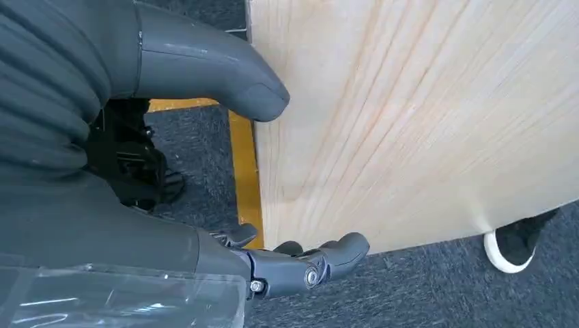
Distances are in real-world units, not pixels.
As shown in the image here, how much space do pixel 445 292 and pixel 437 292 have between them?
22 mm

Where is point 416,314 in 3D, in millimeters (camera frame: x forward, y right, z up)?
(722, 311, -366)

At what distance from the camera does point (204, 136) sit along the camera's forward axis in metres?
0.807

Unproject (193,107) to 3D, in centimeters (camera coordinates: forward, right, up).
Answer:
(84.8, -27.7, 16.8)

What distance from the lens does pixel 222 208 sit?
0.724 m

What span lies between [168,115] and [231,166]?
0.239 meters

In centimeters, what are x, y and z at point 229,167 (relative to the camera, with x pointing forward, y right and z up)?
(77.5, -15.8, -0.3)

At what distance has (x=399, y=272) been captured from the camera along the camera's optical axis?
2.512ft

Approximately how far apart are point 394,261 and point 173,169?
624mm

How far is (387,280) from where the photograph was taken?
752mm

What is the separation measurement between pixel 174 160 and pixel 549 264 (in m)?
1.076

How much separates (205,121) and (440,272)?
0.755 metres

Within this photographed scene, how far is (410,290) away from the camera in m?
0.748

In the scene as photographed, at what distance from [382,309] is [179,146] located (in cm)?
65.8

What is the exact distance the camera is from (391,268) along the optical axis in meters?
0.768

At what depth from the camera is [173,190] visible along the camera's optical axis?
704 mm

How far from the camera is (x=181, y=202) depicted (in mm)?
717

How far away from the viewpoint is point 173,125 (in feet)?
2.667
